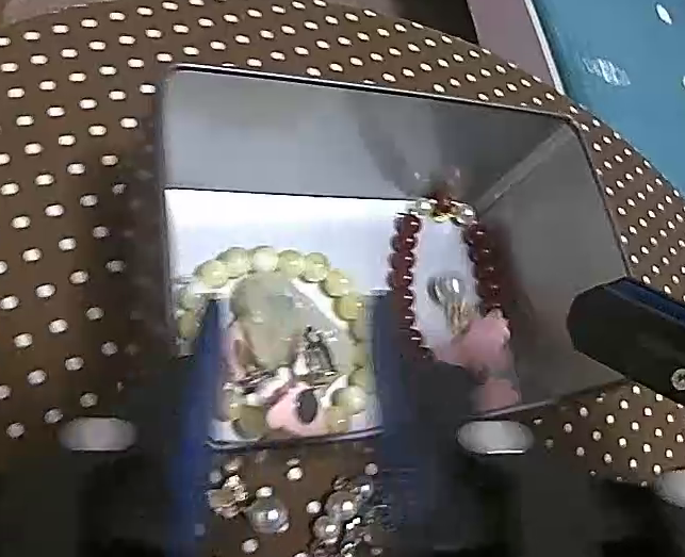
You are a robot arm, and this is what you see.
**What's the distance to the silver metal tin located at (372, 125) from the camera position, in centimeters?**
About 19.7 centimeters

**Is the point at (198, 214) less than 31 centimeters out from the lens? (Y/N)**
Y

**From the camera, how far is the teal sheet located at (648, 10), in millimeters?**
About 1083 millimeters

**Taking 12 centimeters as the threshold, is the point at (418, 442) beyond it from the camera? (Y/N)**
N

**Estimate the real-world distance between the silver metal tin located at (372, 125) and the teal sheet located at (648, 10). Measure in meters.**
About 1.148 meters

